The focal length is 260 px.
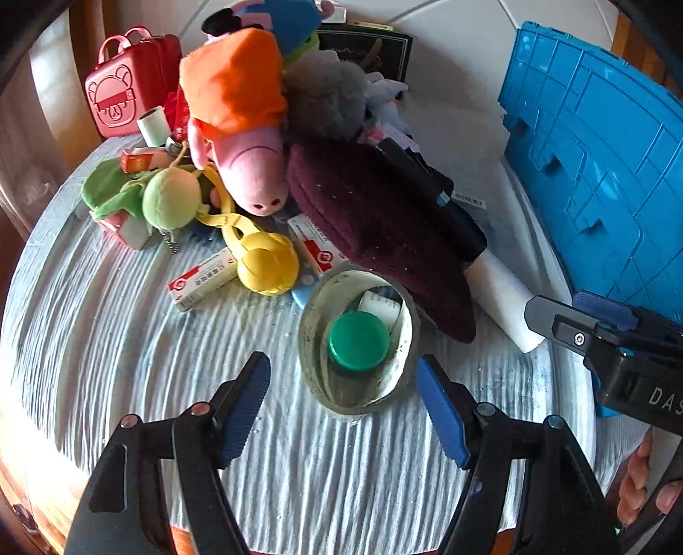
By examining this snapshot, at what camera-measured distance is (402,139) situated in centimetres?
27.2

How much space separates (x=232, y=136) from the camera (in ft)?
0.57

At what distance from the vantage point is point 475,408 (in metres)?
0.07

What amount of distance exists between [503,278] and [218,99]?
0.946 ft

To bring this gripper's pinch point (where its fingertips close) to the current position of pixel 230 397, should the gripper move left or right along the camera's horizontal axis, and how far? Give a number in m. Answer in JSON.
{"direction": "left", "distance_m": 0.040}

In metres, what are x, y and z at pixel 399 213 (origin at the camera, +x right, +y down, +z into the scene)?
(0.045, -0.060, 0.202)

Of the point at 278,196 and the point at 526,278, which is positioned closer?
the point at 278,196

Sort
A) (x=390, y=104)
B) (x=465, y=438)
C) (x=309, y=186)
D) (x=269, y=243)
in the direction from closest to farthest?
(x=465, y=438) < (x=309, y=186) < (x=269, y=243) < (x=390, y=104)

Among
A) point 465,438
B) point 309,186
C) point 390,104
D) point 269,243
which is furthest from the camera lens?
point 390,104

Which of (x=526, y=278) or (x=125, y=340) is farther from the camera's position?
(x=526, y=278)

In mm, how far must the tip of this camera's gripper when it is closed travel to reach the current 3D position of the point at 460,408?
68

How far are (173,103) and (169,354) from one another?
0.41 metres

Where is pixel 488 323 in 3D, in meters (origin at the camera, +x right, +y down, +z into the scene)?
(0.143, 0.035, 0.226)

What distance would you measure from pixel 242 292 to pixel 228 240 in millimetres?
51

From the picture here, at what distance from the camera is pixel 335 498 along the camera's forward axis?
0.15 m

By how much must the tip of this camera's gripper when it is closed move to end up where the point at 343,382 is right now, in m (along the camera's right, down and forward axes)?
(0.001, 0.032, 0.046)

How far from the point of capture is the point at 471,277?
0.23 meters

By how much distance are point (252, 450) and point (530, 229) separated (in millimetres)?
389

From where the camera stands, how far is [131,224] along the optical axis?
21.5 cm

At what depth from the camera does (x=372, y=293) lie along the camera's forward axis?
0.638 feet

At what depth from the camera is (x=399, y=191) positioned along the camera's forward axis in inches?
8.78

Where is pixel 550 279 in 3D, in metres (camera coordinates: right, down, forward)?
(0.242, -0.009, 0.235)

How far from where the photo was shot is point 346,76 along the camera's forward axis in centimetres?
18.5

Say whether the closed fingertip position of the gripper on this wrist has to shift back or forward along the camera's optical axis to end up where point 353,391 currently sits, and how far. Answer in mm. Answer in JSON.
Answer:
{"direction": "forward", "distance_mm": 45}

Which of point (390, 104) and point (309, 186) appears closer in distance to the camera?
point (309, 186)

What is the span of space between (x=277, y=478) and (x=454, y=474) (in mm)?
140

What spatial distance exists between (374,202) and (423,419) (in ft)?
0.57
